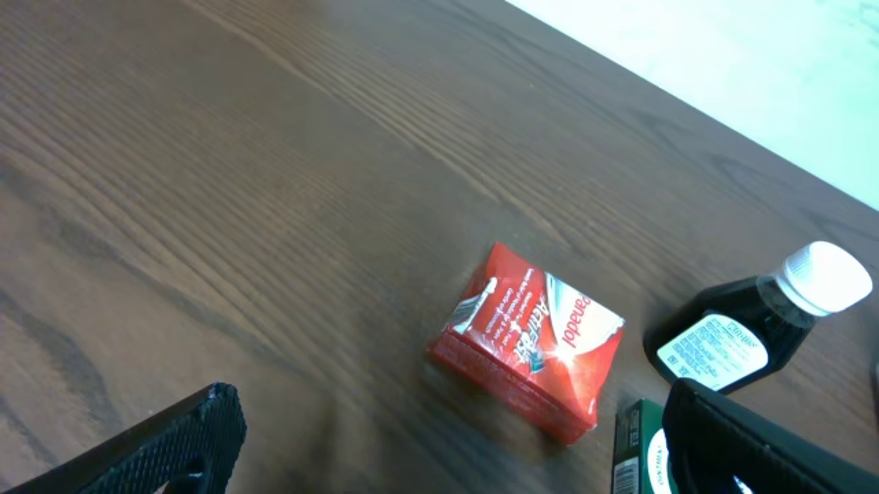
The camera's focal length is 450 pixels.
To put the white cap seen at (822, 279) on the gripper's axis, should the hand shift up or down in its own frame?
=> To aim directly at the white cap seen at (822, 279), the end effector must shift, in its own frame, down.
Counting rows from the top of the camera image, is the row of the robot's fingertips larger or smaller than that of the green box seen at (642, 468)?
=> The row number is smaller for the robot's fingertips.
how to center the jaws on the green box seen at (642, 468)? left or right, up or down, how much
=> About 3.7 inches right and 4.3 inches down.
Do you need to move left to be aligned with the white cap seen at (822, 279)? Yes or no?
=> no
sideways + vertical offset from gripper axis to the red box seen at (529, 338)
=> Aligning the claw with the red box seen at (529, 338) in the gripper's own frame takes 1.7 inches right and 2.5 inches down.
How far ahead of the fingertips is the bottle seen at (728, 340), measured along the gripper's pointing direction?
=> 4.6 inches more.
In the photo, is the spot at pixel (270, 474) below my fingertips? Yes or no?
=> Yes.
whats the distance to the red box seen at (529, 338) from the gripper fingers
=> The fingertips are 5.2 inches from the red box seen at (529, 338).
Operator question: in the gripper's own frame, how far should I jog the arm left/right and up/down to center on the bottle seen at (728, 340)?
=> The sideways and vertical offset from the gripper's axis to the bottle seen at (728, 340) is 5.9 inches right and 2.9 inches down.
